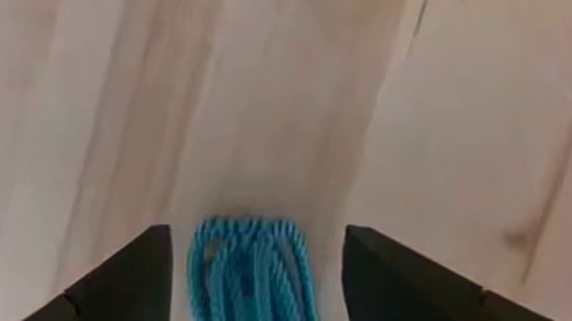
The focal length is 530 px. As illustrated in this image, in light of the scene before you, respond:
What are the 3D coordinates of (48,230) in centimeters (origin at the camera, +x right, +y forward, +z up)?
(-6.6, 14.1, -1.9)

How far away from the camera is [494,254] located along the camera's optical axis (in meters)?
0.13

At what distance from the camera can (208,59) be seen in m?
0.14

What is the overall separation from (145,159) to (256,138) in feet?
0.10

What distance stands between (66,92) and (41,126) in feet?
0.04

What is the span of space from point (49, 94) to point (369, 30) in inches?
3.37

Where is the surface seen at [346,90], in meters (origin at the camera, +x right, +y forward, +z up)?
(0.014, 0.135, 0.017)

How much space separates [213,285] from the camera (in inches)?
5.01

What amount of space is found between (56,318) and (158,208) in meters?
0.07

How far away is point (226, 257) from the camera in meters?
0.13

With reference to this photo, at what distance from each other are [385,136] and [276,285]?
4.5 cm

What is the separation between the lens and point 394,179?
0.443 ft

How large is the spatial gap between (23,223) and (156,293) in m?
0.08

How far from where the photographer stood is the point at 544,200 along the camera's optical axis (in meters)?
0.13

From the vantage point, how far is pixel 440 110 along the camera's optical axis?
135mm

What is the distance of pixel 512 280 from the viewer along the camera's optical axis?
0.13 meters

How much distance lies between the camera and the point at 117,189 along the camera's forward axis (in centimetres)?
13.9

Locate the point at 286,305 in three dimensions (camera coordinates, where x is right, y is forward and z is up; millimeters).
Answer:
(0, 128, -34)
